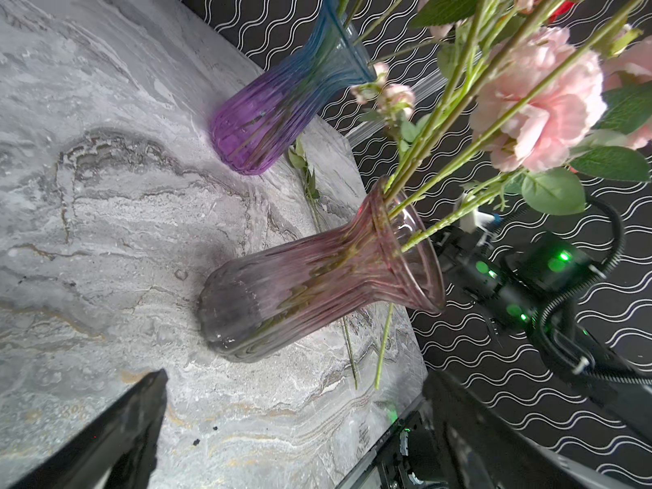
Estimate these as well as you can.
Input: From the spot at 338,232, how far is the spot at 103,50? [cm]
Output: Approximately 33.9 centimetres.
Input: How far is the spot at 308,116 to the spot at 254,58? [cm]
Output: Approximately 36.5 centimetres.
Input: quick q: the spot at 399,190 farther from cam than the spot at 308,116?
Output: No.
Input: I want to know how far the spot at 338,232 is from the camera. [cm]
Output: Approximately 21.0 centimetres.
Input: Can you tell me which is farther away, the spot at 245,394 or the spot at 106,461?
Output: The spot at 245,394.
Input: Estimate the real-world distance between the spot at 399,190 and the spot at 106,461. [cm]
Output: Approximately 17.5 centimetres.
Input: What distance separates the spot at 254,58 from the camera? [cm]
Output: Approximately 59.5 centimetres.
